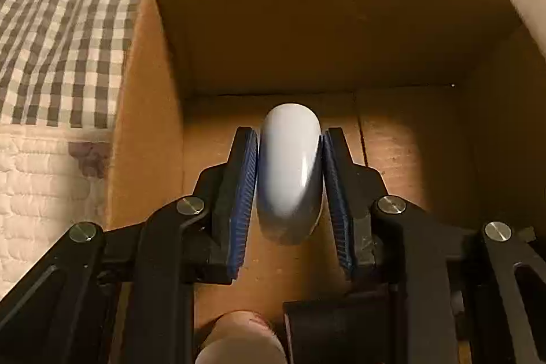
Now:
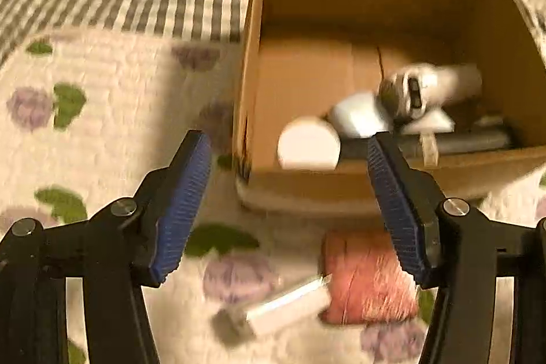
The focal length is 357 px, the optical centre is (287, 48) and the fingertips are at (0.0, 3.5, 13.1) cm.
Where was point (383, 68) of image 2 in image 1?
[366, 151]
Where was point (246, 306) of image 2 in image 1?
out of view
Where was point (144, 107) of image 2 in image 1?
[41, 237]
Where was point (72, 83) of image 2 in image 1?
out of view
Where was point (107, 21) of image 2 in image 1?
out of view
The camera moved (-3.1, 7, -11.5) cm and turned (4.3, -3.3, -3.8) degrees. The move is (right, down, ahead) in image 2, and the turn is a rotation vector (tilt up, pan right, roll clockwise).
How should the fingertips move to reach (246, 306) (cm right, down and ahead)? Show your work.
Match in image 1: out of view, so can't triangulate
Depth ≈ 16.1 cm
Right of the camera ≈ -2.3 cm
Down from the camera ≈ 14.5 cm
From the fingertips = (right, down, depth) - fingertips = (-2.3, 14.5, 16.1) - (0.0, 3.5, 13.1) = (-2.3, 11.0, 3.0) cm
Between the fingers? no
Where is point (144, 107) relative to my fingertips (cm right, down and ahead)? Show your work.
Match in image 1: (41, 237)
Lens distortion: too large to triangulate
Depth ≈ 27.1 cm
Right of the camera ≈ -11.6 cm
Down from the camera ≈ 4.8 cm
From the fingertips = (right, down, depth) - fingertips = (-11.6, 4.8, 27.1) - (0.0, 3.5, 13.1) = (-11.6, 1.3, 14.0) cm
Between the fingers? no
